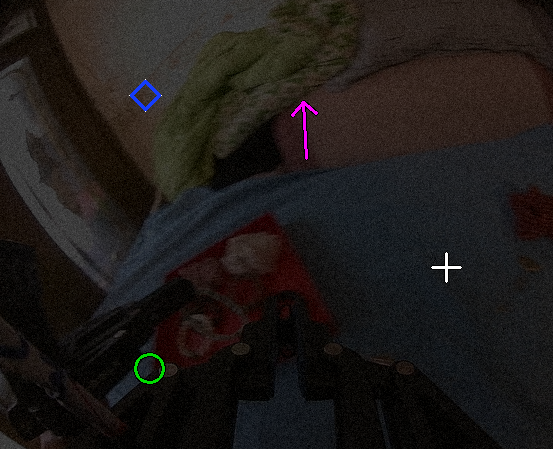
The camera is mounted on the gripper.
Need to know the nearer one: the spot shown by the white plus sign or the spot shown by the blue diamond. I'd say the spot shown by the white plus sign.
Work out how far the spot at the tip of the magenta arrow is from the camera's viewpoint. Its depth is about 19.3 inches.
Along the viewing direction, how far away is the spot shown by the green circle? About 10.5 inches.
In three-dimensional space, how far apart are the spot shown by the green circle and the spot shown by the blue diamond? About 44.6 inches.
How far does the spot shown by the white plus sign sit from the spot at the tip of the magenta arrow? That's roughly 18.0 inches.
